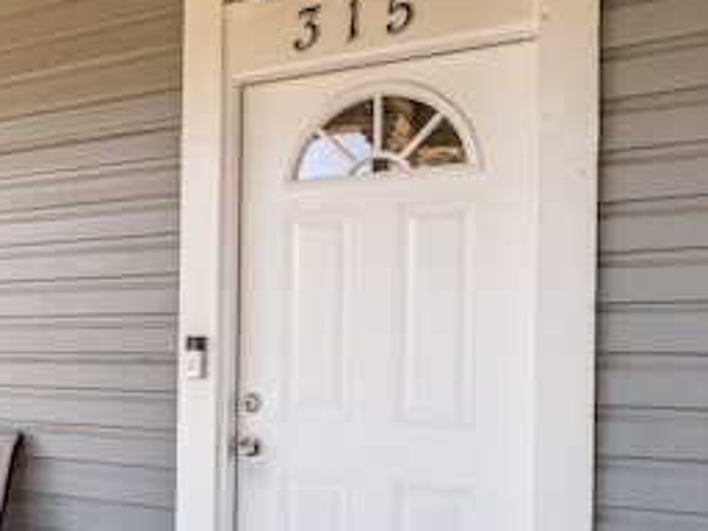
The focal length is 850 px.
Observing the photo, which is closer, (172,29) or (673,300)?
(673,300)

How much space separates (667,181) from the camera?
7.22 ft

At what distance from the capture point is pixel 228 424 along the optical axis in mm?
2512

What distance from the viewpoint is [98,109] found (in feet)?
9.10

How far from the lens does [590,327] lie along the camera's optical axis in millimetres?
2184

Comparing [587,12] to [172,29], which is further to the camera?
[172,29]

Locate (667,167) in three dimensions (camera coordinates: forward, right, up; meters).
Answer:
(2.20, 0.71, 0.22)

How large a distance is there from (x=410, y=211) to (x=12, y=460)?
60.3 inches

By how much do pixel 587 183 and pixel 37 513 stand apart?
6.49 ft

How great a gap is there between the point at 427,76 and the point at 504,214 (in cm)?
45

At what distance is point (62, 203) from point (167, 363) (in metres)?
0.69

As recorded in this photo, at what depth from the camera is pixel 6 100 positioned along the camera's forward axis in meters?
2.91

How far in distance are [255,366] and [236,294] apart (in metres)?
0.23

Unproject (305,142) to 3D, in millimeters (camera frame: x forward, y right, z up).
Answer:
(2574, -160, 360)

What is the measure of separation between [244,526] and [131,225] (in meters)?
1.03

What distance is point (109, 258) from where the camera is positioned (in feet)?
8.87

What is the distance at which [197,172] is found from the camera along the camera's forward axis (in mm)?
2572

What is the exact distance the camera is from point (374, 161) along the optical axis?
2.50m

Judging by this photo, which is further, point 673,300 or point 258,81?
point 258,81

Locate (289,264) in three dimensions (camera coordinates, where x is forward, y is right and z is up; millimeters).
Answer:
(2548, -207, 1)

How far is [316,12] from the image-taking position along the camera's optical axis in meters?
2.54
